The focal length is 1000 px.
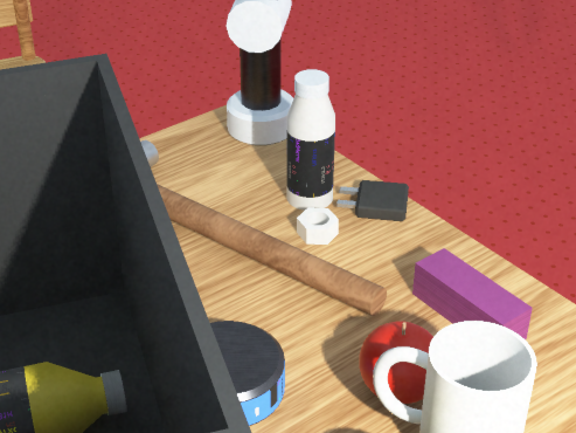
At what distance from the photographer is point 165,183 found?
0.976m

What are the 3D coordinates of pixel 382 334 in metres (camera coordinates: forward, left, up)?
(0.727, -0.068, -0.084)

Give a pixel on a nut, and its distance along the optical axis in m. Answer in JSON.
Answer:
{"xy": [317, 226], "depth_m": 0.891}

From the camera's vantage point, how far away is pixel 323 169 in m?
0.915

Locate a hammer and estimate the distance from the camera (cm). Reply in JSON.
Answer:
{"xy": [270, 249], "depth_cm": 85.4}

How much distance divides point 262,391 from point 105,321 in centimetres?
16.9

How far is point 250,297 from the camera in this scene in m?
0.839

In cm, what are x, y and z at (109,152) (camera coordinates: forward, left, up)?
(74.7, 13.4, 4.8)

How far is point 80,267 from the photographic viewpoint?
2.662 feet

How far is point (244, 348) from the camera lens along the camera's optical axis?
2.428 ft

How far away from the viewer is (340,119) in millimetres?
2756

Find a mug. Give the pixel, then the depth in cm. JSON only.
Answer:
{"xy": [464, 416], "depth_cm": 64.0}

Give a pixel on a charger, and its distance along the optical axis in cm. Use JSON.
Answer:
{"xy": [377, 200], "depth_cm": 92.9}

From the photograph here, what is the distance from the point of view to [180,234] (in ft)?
2.982

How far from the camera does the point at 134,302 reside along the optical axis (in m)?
0.764
